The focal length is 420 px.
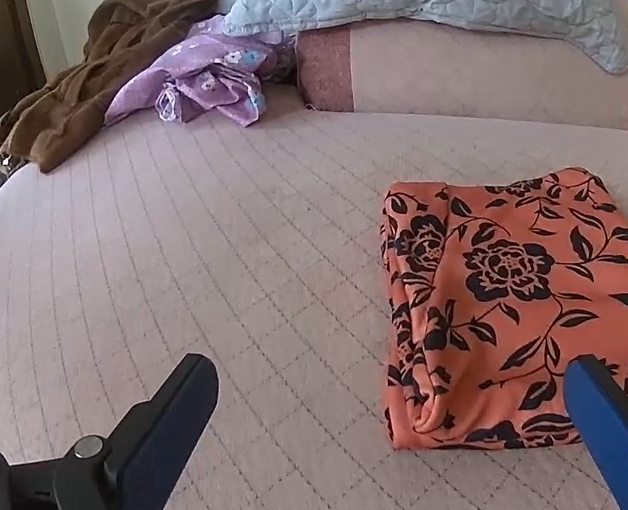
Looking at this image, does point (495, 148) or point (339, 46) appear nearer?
point (495, 148)

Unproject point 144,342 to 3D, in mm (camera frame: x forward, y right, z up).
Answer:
(346, -152, -76)

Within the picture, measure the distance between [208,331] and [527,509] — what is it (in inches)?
11.06

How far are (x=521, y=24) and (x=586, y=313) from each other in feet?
1.515

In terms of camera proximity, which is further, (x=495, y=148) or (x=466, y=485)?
(x=495, y=148)

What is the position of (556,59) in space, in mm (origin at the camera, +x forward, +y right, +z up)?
(532, 373, 313)

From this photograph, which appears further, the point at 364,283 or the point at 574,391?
the point at 364,283

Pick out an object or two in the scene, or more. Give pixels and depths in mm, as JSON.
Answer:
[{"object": "orange floral garment", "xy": [525, 309], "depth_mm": 275}, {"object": "purple garment", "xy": [205, 83], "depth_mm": 591}, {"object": "pink quilted bed", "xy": [185, 261], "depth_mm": 417}]

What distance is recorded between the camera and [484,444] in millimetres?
236

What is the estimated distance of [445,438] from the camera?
219 millimetres

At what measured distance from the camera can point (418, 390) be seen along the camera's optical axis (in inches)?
9.13

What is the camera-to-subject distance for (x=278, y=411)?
0.291 m

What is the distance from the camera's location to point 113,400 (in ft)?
0.992

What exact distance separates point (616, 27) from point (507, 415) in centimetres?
61.4

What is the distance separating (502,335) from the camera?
26.6 cm

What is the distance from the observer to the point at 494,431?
21.9 centimetres

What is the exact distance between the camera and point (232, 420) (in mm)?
288
